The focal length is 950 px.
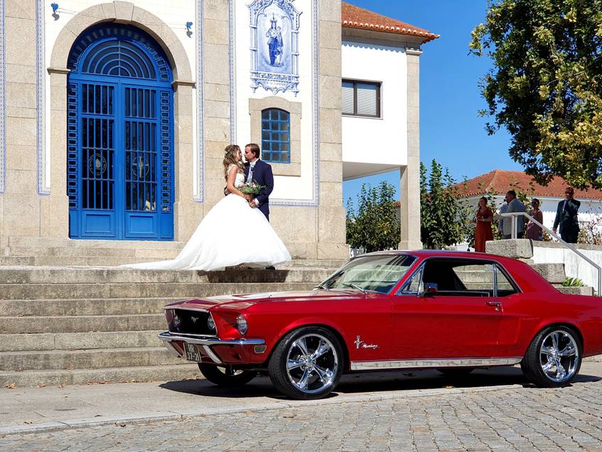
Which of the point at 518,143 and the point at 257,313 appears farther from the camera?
the point at 518,143

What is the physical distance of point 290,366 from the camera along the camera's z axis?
908cm

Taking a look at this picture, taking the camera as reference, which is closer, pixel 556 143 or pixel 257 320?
pixel 257 320

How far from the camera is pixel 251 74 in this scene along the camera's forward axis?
64.9 ft

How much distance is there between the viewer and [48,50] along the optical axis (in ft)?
59.1

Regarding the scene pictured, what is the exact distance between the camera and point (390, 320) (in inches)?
378

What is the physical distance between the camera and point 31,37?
17.9m

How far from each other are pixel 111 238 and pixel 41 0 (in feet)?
15.4

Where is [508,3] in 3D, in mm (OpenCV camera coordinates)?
(6053, -6496, 27650)

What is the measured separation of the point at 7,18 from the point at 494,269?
1125 centimetres

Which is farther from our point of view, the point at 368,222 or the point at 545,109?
the point at 368,222

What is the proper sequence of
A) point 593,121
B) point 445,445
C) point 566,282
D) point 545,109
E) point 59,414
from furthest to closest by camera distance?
1. point 545,109
2. point 593,121
3. point 566,282
4. point 59,414
5. point 445,445

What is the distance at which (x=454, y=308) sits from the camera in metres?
10.0

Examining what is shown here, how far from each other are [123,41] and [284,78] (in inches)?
136

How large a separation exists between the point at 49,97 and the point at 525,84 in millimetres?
14588

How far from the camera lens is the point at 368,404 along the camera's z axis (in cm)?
909

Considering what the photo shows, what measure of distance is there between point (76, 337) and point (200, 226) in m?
3.97

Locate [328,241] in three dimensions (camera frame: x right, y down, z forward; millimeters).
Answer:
(586, 323, 20215)

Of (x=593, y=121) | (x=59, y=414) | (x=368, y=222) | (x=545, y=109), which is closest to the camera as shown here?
(x=59, y=414)

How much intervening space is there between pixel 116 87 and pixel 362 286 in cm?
1013

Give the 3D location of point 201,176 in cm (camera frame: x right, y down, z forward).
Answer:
(-200, -100, 1909)

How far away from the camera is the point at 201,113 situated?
1920cm

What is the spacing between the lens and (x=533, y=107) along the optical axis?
27.8 m
